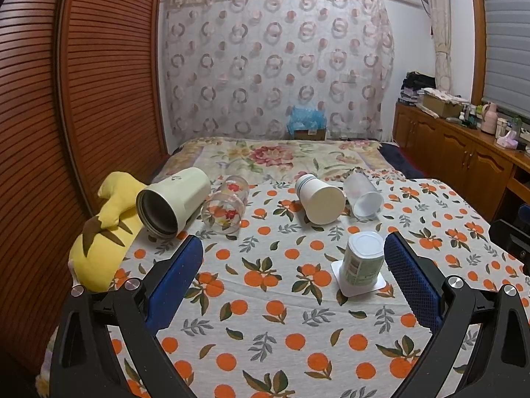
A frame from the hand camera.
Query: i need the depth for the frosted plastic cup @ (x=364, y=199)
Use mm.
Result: Estimated at 379 mm.
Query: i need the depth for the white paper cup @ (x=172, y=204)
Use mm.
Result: Estimated at 294 mm.
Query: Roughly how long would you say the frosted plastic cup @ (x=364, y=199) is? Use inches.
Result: About 3.7 in, I think.
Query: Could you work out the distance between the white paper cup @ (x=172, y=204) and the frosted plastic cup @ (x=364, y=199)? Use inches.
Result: About 12.3 in apart.
